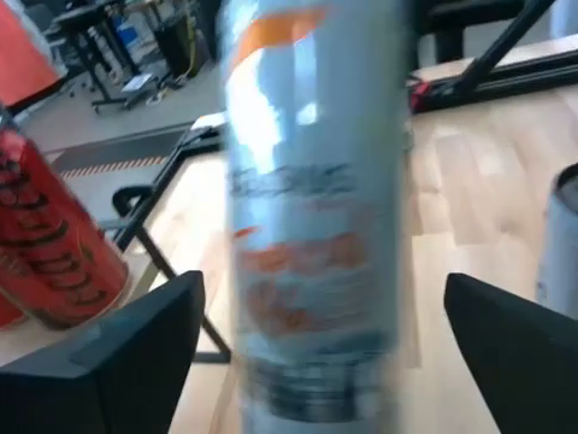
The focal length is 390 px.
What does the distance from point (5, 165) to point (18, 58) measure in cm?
532.2

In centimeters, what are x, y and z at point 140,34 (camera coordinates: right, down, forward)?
(-176.6, -216.6, 462.5)

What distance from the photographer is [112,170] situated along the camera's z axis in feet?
9.51

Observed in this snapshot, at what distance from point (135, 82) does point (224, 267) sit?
4195 millimetres

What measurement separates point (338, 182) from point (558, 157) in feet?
1.54

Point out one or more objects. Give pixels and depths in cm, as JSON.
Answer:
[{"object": "can", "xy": [311, 217], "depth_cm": 9.9}]

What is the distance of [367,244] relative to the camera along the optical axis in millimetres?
102

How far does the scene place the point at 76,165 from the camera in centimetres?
318.8

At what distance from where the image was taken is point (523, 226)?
1.286 feet

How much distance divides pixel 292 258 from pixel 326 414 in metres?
0.04

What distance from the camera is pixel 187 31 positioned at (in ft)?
13.44

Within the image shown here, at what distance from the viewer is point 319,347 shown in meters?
0.10

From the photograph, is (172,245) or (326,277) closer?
(326,277)

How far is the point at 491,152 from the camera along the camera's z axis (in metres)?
0.49

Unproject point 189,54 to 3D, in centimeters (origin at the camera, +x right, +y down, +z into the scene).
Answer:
(-105.7, -172.3, 415.3)

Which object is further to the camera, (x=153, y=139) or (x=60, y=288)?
(x=153, y=139)

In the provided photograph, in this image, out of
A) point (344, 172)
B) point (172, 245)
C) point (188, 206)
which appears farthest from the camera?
point (188, 206)

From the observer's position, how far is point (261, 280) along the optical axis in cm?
10.6
